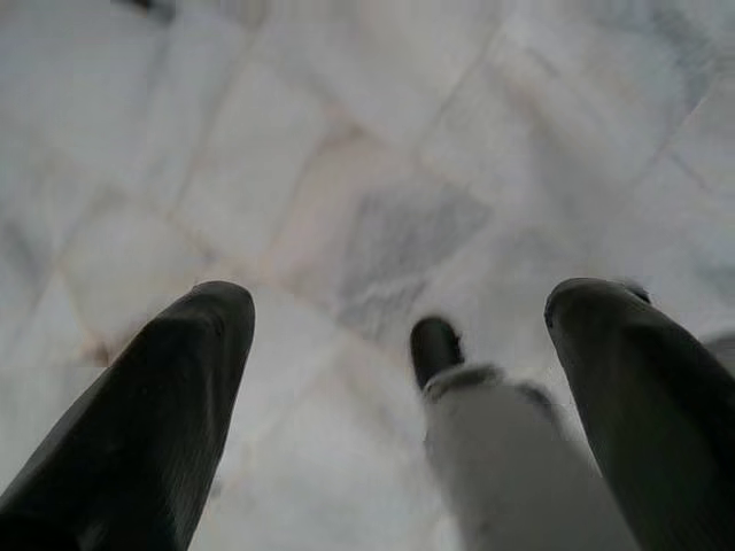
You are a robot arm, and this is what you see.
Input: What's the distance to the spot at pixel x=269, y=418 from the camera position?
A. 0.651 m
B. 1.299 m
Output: A.
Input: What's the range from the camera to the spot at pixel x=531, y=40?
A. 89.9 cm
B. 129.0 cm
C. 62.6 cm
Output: C.
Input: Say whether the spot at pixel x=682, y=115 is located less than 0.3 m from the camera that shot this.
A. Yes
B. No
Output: B.
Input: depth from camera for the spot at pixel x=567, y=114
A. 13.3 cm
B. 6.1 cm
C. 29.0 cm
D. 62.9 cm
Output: D.
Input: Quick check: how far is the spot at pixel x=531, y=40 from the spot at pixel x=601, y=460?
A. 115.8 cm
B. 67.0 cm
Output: B.
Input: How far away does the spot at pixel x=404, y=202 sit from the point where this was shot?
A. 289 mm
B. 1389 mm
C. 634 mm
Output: C.
